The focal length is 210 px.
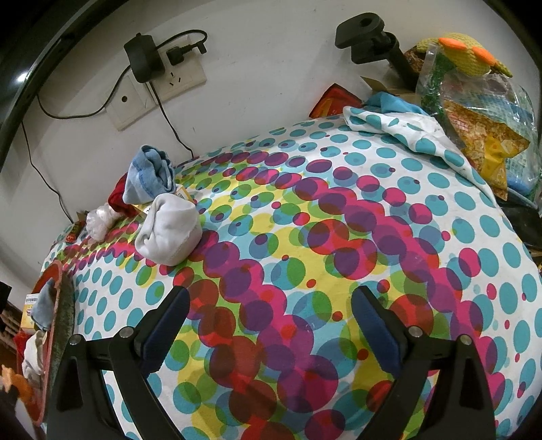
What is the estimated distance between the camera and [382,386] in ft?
0.249

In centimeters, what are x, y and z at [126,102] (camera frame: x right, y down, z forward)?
(-22.4, -19.9, 22.2)

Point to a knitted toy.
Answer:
[466, 59]

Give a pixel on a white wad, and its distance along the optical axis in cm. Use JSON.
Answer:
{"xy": [98, 222], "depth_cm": 25.2}

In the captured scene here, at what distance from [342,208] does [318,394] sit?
138mm

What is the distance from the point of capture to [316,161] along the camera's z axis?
21.8 centimetres

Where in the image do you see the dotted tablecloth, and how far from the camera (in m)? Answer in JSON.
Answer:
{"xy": [338, 237], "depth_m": 0.149}

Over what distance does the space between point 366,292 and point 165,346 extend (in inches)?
3.97

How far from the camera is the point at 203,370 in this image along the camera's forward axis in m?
0.110

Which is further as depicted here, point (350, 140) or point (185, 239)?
point (350, 140)

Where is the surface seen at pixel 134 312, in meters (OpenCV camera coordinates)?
(-0.128, 0.079, 0.156)

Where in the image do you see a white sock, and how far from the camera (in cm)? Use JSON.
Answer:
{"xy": [169, 230], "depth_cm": 15.8}

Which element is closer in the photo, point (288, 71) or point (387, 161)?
point (387, 161)

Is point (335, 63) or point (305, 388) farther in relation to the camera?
point (335, 63)

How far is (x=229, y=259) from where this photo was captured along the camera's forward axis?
16.6 centimetres

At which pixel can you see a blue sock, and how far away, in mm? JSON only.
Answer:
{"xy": [148, 174], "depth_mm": 181}

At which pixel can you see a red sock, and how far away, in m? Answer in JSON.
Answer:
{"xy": [117, 196], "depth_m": 0.241}

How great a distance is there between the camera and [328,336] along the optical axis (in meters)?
0.106

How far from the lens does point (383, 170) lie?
181mm

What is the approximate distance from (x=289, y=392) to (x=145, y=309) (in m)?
0.143

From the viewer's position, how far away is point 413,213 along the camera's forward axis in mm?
140

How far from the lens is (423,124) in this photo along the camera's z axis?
0.181m

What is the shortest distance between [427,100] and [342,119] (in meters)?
0.147
